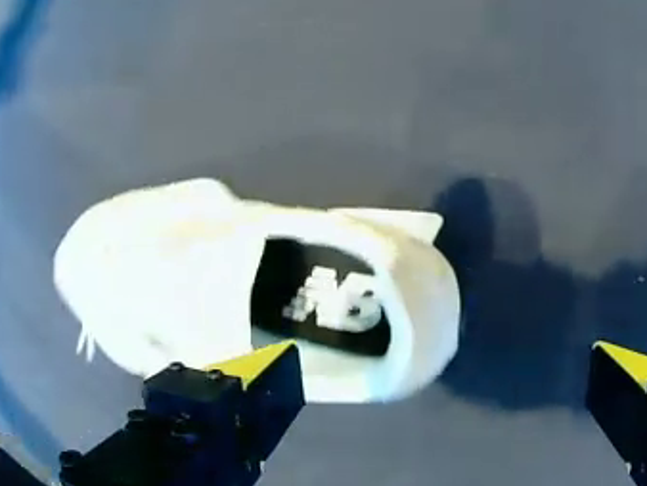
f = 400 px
**Question:** Pixel (527, 64) — depth? Tell me briefly.
**Answer:** 21.2 centimetres, roughly.

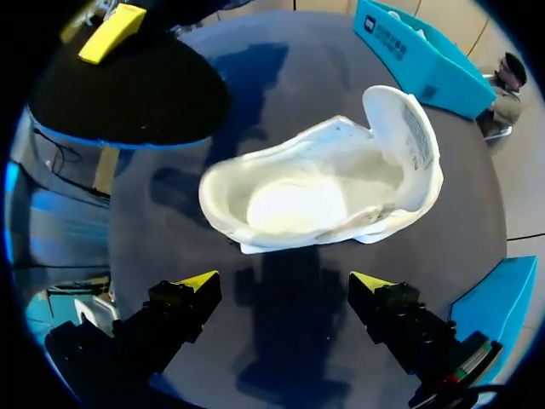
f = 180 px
**Question:** Pixel (347, 77) — depth? Tell me briefly.
**Answer:** 26.6 centimetres, roughly.

